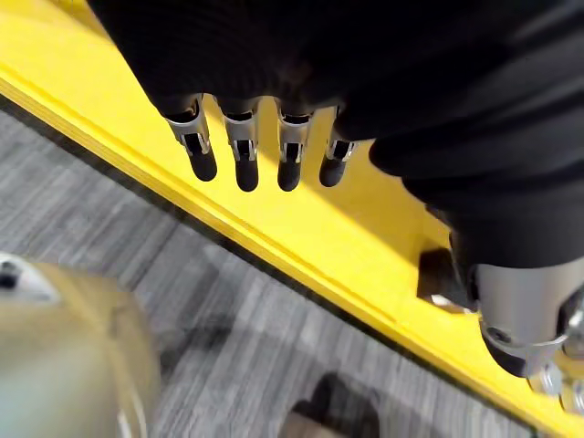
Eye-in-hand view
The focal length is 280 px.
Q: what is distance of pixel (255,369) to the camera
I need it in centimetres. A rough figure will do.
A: 57 cm
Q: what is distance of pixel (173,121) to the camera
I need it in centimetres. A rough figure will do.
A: 12 cm
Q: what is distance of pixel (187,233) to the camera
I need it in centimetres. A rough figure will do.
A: 58 cm
